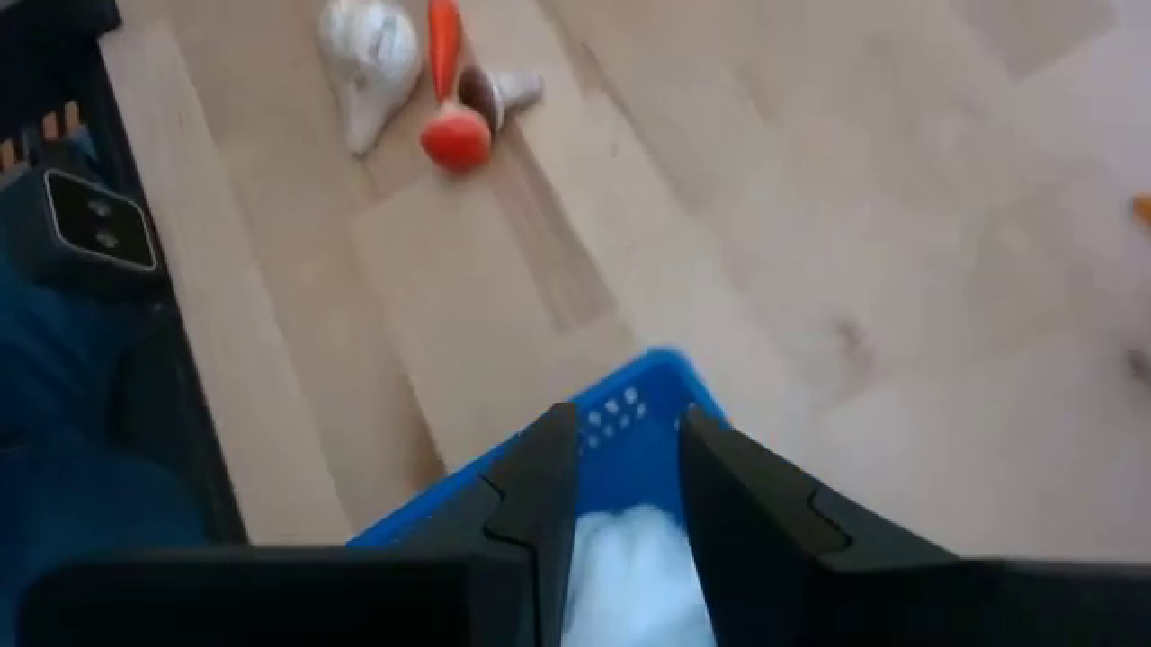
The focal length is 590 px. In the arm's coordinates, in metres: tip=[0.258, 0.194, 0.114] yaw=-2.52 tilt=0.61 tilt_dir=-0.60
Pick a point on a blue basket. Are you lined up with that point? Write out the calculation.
Blue basket: pixel (621, 405)
Going straight down, the gripper lands at: (678, 439)
Error right in the image ~ -0.016 m
Error up in the image ~ 0.010 m
Image right, in the arm's axes = (cos(yaw), sin(yaw)) = (cos(-2.52), sin(-2.52)) = (-0.813, -0.582)
Image up, in the arm's axes = (-sin(yaw), cos(yaw)) = (0.582, -0.813)
Move = error right * image right + error up * image up = -0.016 * (-0.813, -0.582) + 0.010 * (0.582, -0.813) = (0.019, 0.001) m
New position = tip + move = (0.258, 0.194) + (0.019, 0.001) = (0.277, 0.195) m
Distance to move = sqrt(0.019**2 + 0.001**2) = 0.019 m
Lined up (within 0.02 m)? 0.019 < 0.02, so yes
